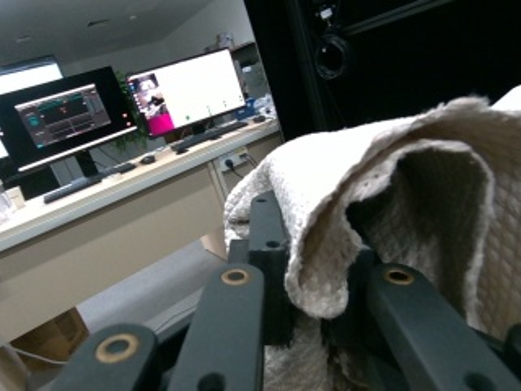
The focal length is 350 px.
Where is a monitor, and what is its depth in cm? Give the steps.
Position in the image: (54, 118)
Edges: (47, 84), (71, 155)
Apparent size = √((71 - 47)² + (155 - 84)²) = 75 px
True size ≈ 34.9 cm
Depth = focal length · true size / apparent size = 350 · 34.9 / 75 = 162.9 cm
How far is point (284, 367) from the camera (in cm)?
8.5
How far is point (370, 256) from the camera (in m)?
0.077
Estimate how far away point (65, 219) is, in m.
1.420
